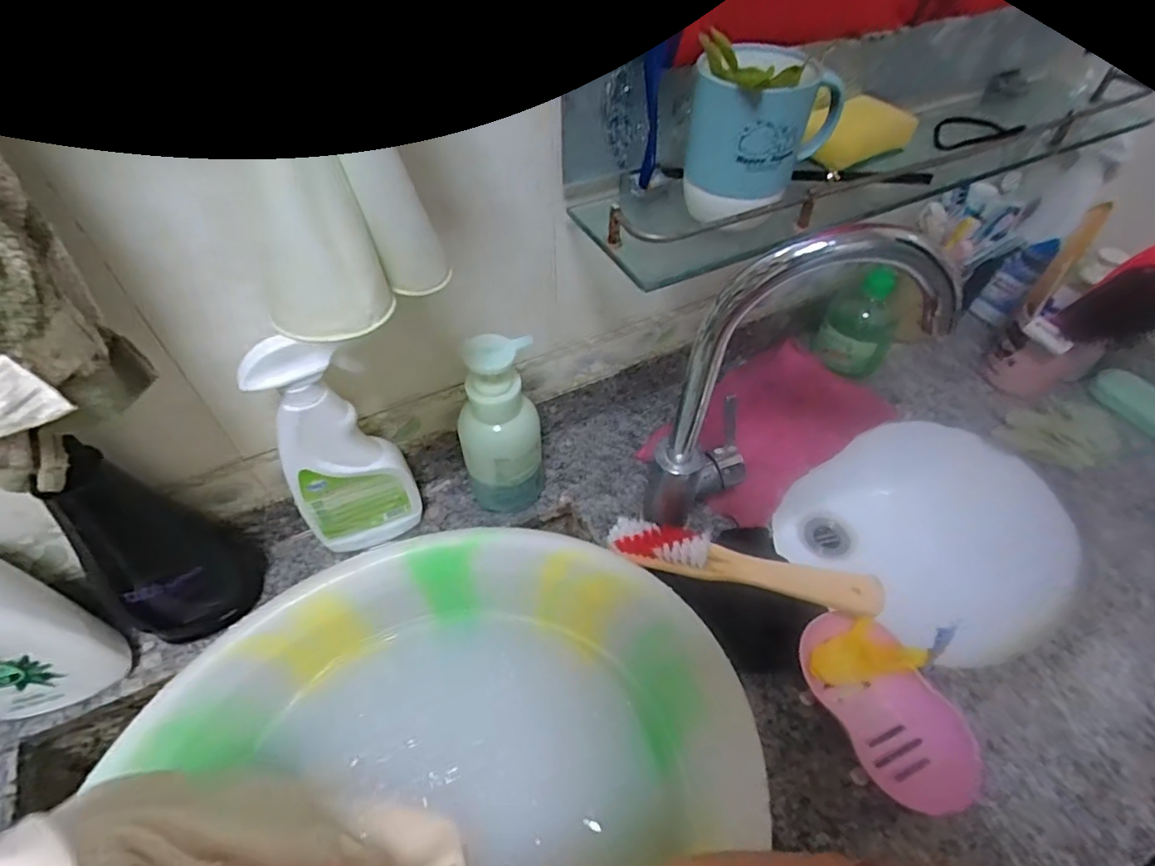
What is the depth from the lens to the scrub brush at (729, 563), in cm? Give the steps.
Edges: (608, 534), (884, 599)
Actual size parallel to the image plane ≈ 25.2 cm
Size in pixels = √((884 - 608)² + (599 - 534)²) = 284 px
Focal length ≈ 590 px
Distance from the camera = focal length · actual size / size in pixels = 590 · 25.2 / 284 = 52.4 cm
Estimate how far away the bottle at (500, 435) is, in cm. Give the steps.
Edges: (490, 334), (506, 513)
Actual size parallel to the image plane ≈ 16.7 cm
Size in pixels = √((506 - 490)² + (513 - 334)²) = 180 px
Distance from the camera = focal length · actual size / size in pixels = 590 · 16.7 / 180 = 54.7 cm
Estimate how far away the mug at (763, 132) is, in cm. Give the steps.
Edges: (748, 42), (748, 212)
Actual size parallel to the image plane ≈ 11.9 cm
Size in pixels = 212 - 42 = 170 px
Distance from the camera = focal length · actual size / size in pixels = 590 · 11.9 / 170 = 41.3 cm
